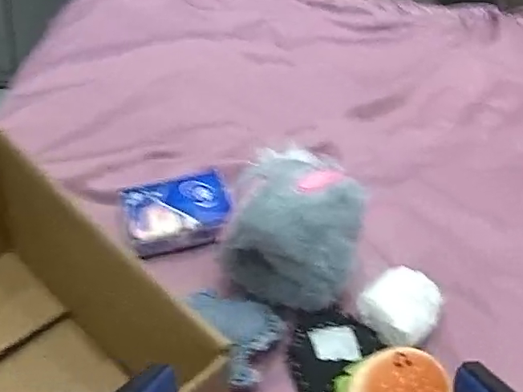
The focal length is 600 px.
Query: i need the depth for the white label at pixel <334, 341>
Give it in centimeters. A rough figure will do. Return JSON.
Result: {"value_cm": 33}
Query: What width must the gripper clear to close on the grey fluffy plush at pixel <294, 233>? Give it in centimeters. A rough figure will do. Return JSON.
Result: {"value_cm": 7}
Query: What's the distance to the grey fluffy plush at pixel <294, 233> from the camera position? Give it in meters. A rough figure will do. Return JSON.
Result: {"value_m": 0.32}
